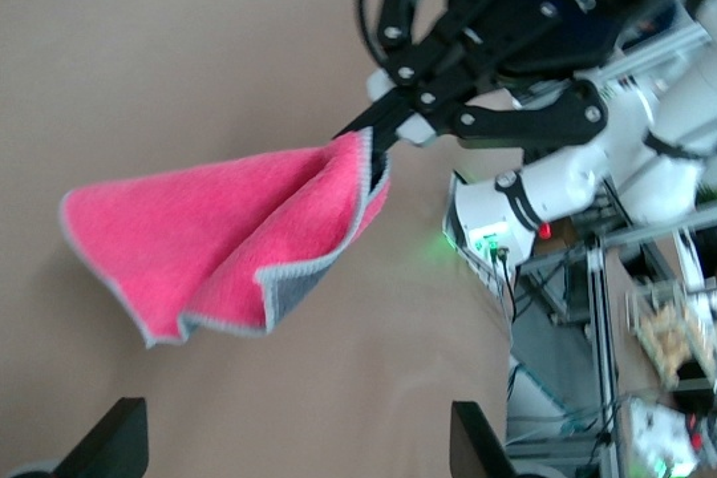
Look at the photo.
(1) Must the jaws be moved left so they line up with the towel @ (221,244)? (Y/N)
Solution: Y
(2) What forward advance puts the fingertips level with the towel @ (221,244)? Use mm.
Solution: The towel @ (221,244) is 146mm ahead.
